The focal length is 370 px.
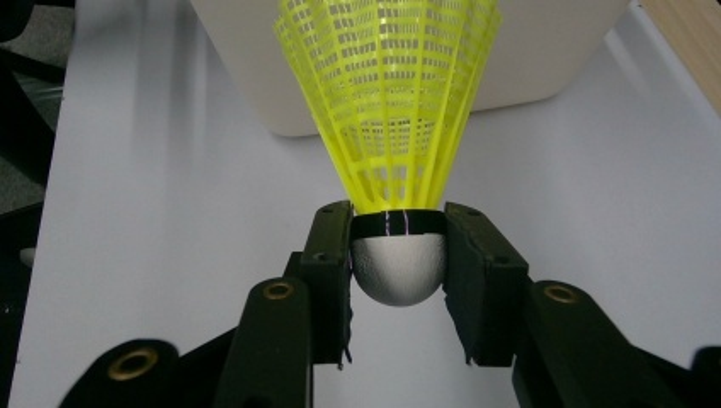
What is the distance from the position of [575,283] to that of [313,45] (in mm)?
224

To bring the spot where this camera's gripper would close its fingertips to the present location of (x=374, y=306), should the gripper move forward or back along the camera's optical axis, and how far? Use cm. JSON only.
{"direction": "forward", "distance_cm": 11.8}

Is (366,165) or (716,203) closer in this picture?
(366,165)

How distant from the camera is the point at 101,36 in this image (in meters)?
0.329

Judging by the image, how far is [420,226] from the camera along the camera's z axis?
0.090m

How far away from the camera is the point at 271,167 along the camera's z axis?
0.894ft

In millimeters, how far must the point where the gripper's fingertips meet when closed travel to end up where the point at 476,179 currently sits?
170

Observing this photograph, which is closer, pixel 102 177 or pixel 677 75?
pixel 102 177

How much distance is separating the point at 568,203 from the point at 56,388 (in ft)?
1.128

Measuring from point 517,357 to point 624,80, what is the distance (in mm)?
317

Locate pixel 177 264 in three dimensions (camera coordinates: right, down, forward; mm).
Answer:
(-121, 40, 245)

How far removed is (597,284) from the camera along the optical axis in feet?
0.761

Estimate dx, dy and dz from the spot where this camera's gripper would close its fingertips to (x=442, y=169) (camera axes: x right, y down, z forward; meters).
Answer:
(0.013, -0.016, -0.017)

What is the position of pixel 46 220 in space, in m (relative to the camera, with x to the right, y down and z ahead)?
(-0.223, 0.012, 0.261)

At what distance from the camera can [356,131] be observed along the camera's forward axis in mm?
93

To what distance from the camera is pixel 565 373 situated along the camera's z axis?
50mm

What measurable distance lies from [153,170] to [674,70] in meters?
0.420

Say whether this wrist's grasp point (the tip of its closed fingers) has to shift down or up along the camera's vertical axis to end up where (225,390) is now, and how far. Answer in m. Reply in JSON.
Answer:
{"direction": "down", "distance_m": 0.017}

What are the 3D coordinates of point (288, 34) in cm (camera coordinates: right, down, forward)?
(-1.8, -4.3, 9.3)

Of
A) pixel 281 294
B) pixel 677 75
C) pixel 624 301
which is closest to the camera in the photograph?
pixel 281 294

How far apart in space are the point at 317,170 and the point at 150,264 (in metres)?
0.129

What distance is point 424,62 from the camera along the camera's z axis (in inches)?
3.46

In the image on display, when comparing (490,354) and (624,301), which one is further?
(624,301)

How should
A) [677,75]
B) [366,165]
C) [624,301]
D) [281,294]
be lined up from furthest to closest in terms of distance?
1. [677,75]
2. [624,301]
3. [366,165]
4. [281,294]

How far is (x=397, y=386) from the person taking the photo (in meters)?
0.211

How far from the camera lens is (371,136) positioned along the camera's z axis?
0.092m

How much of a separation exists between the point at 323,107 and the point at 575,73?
0.232 metres
